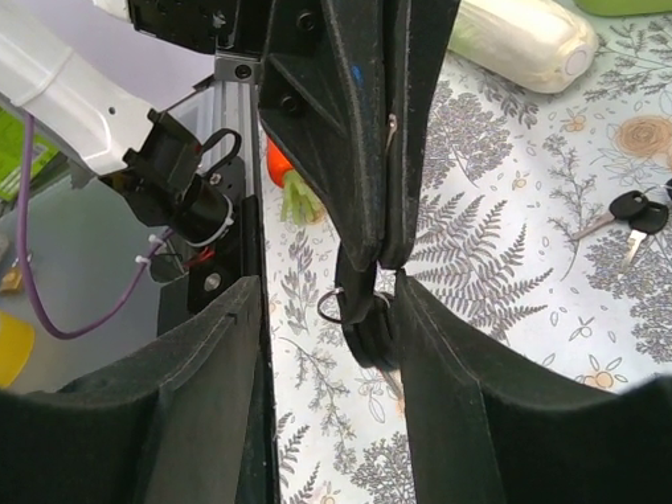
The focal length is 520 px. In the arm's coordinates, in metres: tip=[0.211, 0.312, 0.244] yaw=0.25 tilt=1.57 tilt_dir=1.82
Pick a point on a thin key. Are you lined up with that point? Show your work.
Thin key: at (630, 204)
Where the gripper would land, going straight down: (515, 474)
Error right in the image: about 0.114 m
Error up in the image: about 0.151 m
Image right, in the arm's axes = (cos(yaw), sin(yaw)) = (cos(0.25), sin(0.25)) = (0.969, 0.247)
Image up, in the arm's axes = (-sin(yaw), cos(yaw)) = (-0.247, 0.969)
Move = error right * image right + error up * image up = 0.114 * (0.969, 0.247) + 0.151 * (-0.247, 0.969) = (0.073, 0.174) m
Goal = tip + move = (0.211, 0.312) + (0.073, 0.174) = (0.284, 0.486) m
Distance to move = sqrt(0.073^2 + 0.174^2) = 0.189 m
Lined up (within 0.02 m)? 0.189 >= 0.02, so no
